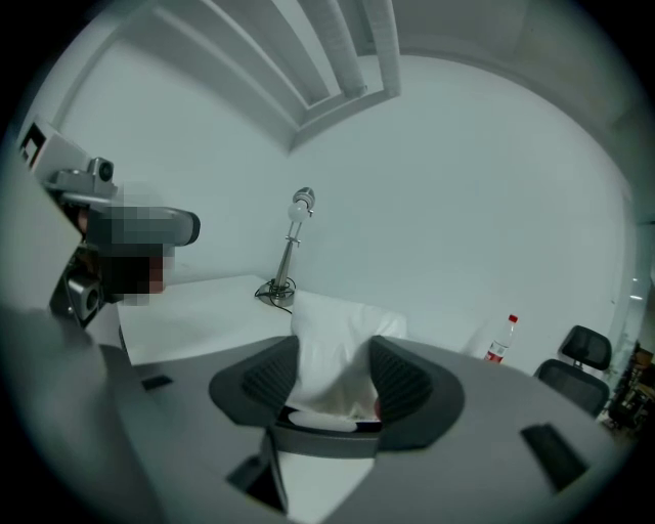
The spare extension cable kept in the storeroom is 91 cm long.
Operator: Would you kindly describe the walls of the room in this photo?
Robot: The walls are plain and pale, with little on them.
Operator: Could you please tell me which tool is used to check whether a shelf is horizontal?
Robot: A spirit level.
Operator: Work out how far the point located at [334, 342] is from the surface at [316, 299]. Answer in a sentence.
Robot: From the point located at [334, 342] to the surface at [316, 299] it is 3.5 centimeters.
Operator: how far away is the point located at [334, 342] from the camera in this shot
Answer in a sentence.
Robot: Along the camera's viewing axis, the point located at [334, 342] is 10.6 centimeters out.
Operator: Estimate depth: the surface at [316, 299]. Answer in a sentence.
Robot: The range from the camera to the surface at [316, 299] is 11.9 centimeters.
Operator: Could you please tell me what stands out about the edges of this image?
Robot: The corners are dark and the view is curved, as with a fisheye lens.
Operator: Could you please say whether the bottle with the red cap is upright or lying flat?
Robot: It is upright.
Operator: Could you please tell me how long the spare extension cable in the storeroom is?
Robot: The spare extension cable is 91 cm long.
